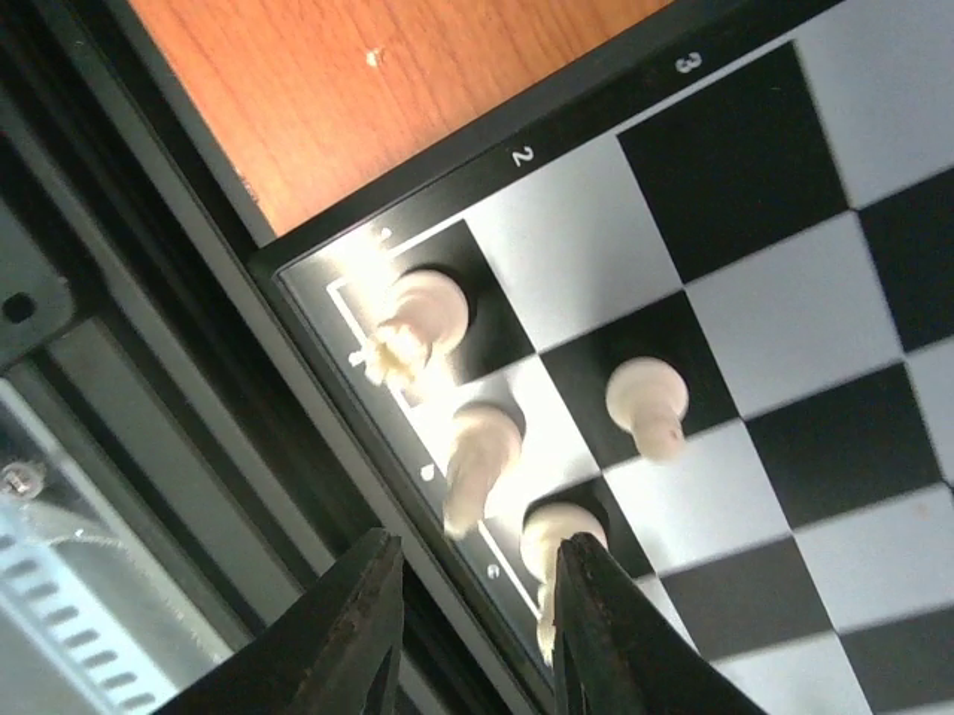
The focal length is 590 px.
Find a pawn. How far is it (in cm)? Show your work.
Pixel: (649, 404)
Endpoints: (607, 409), (686, 409)
Size in the image = 686 - 607 = 79 px
Physical size: about 1.5 cm
Distance from the camera = focal length * physical size / size in the image = 590 * 1.5 / 79 = 11.2 cm
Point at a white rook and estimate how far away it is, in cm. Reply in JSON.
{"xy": [425, 310], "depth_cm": 11.0}
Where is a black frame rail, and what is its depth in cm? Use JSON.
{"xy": [166, 447], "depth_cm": 16.9}
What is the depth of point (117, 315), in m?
0.16
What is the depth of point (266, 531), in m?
0.18
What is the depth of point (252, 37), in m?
0.12
